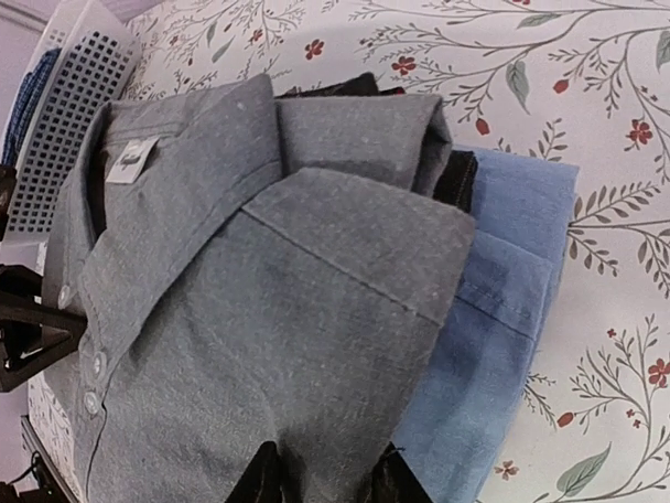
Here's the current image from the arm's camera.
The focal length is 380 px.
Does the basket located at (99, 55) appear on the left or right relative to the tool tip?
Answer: left
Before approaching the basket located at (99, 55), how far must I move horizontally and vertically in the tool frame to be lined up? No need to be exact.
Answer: left 25 centimeters, up 16 centimeters
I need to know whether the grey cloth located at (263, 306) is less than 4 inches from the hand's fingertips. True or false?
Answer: true
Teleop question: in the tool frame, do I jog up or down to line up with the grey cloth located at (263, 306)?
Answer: up
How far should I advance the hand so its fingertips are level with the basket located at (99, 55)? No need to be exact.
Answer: 33 centimeters
